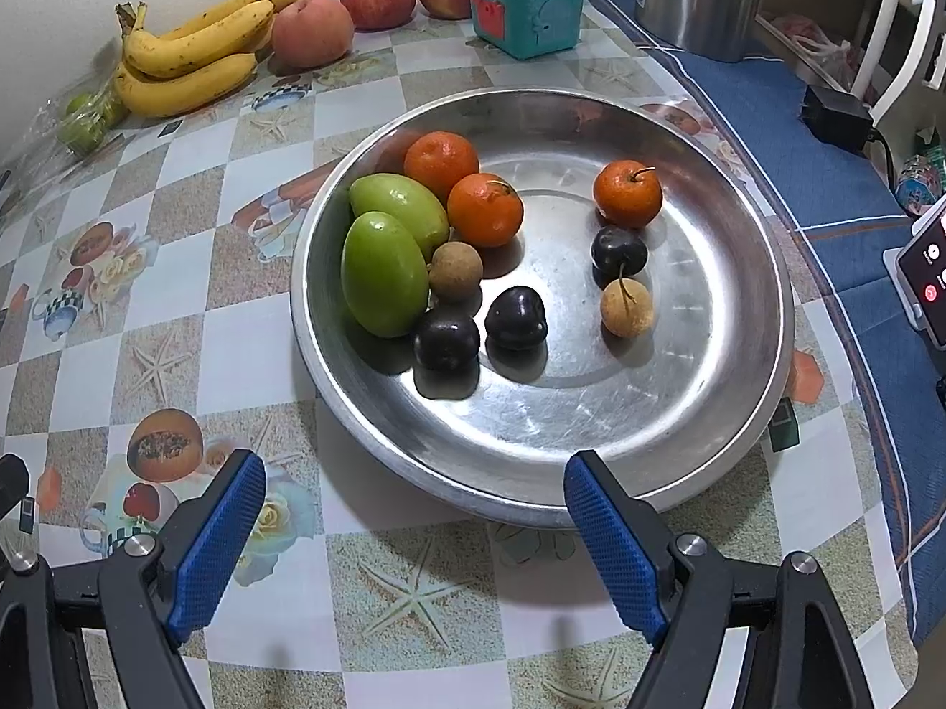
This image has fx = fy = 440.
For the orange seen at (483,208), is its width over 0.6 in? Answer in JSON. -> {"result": true}
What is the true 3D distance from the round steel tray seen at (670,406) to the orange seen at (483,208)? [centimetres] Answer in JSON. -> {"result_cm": 12}
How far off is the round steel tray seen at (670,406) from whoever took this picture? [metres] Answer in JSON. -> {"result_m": 0.17}
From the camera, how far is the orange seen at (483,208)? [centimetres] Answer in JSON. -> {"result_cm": 19}
